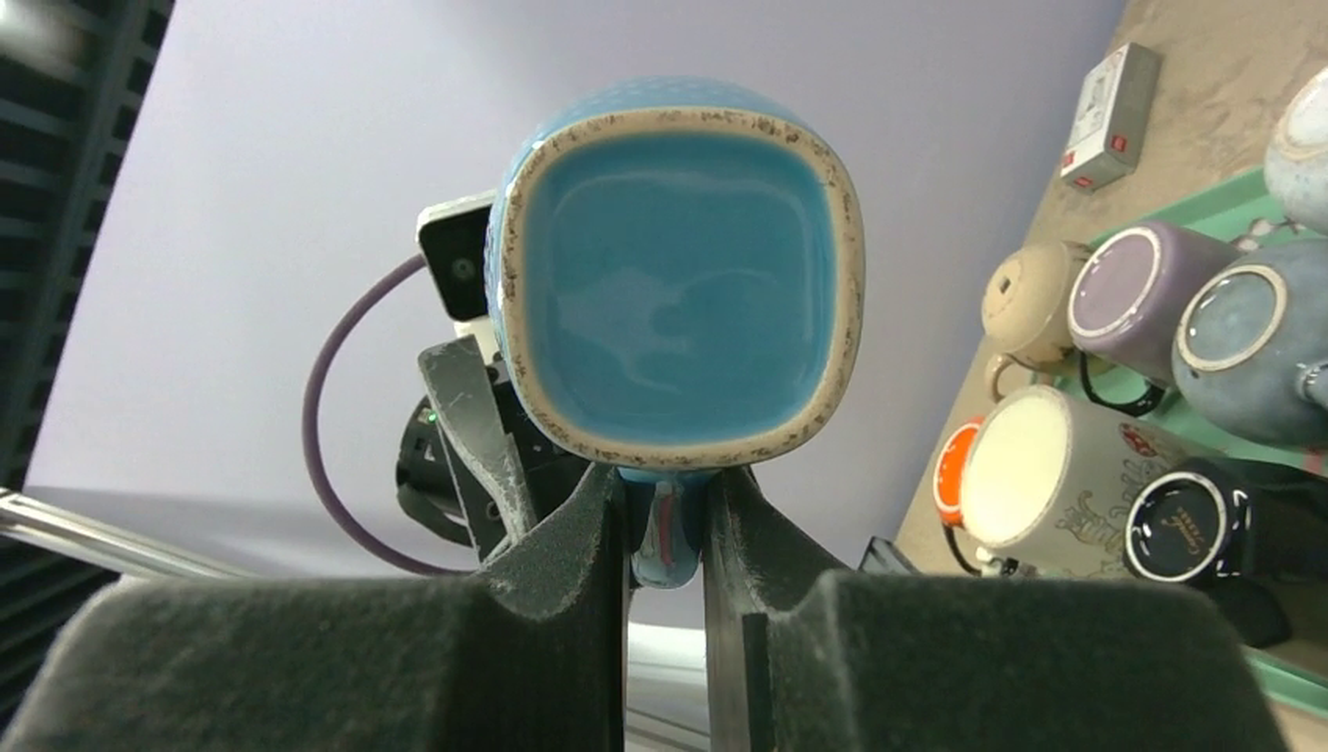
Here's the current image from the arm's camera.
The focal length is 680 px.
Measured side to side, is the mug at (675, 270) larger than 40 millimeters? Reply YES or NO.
YES
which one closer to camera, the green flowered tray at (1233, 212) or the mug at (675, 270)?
the mug
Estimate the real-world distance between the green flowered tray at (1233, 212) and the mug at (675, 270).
52.3 centimeters
